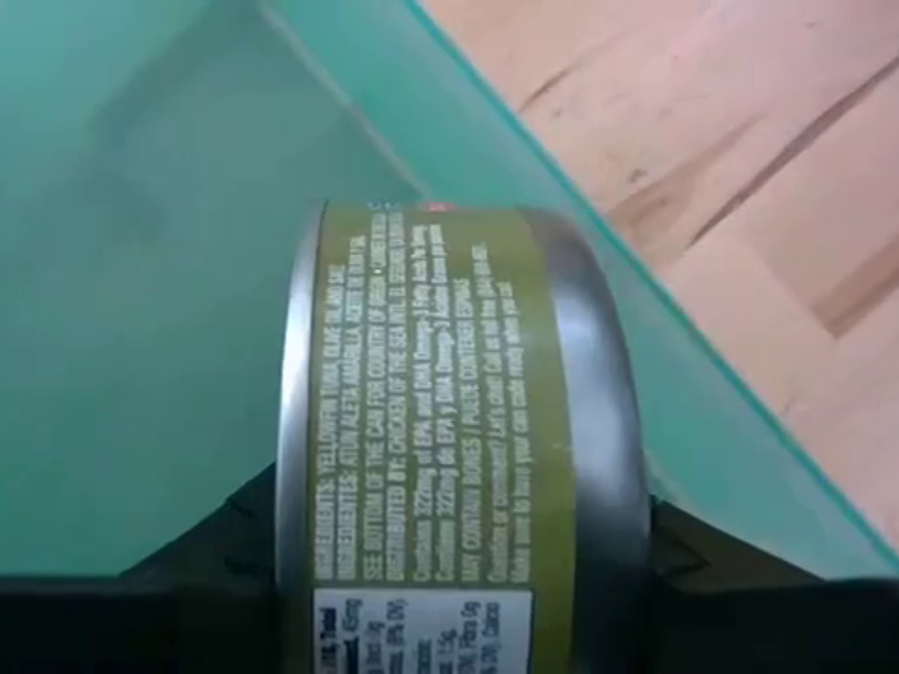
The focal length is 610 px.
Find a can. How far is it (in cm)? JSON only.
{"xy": [463, 493], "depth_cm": 5.3}
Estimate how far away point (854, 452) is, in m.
0.159
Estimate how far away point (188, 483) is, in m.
0.165
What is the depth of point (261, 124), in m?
0.162
